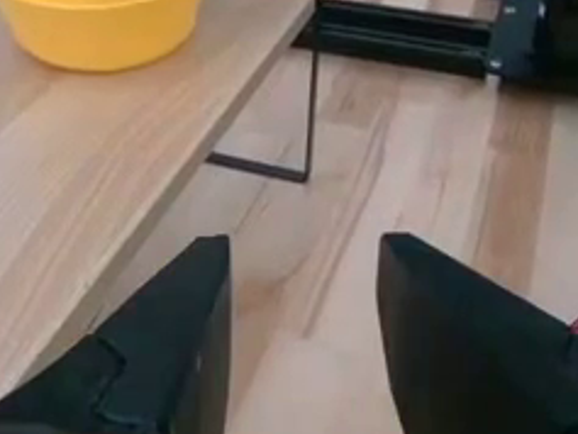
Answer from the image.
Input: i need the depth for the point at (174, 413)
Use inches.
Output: 2.5 in
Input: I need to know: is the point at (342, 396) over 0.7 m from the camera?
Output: no
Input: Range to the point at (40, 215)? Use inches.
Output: 12.0 in
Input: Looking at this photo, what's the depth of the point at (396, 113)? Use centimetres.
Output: 63.4 cm
